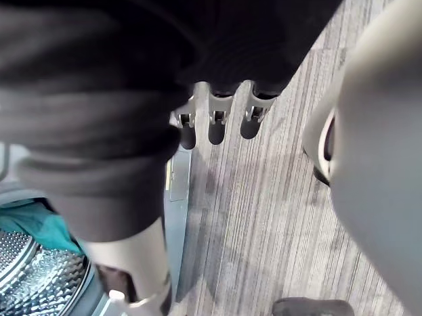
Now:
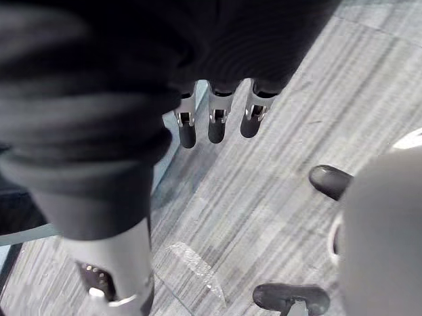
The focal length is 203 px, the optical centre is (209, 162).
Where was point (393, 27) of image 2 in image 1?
[337, 41]
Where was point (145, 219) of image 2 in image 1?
on the gripper
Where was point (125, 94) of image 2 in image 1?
on the gripper
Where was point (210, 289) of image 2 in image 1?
out of view
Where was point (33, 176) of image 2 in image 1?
on the gripper
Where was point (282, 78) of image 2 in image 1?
on the gripper
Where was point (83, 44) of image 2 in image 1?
on the gripper
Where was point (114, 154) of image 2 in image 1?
on the gripper
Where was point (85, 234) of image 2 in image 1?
on the gripper
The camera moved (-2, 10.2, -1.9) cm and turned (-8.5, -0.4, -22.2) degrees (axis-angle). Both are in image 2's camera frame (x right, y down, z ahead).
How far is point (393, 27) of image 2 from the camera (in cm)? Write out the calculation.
Same point in image 1: (337, 41)
Lens distortion: too large to triangulate
Depth by eye ≈ 50.0 cm
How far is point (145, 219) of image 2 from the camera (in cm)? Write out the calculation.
Same point in image 1: it moves with the camera, so can't triangulate
Depth by eye ≈ 6.3 cm
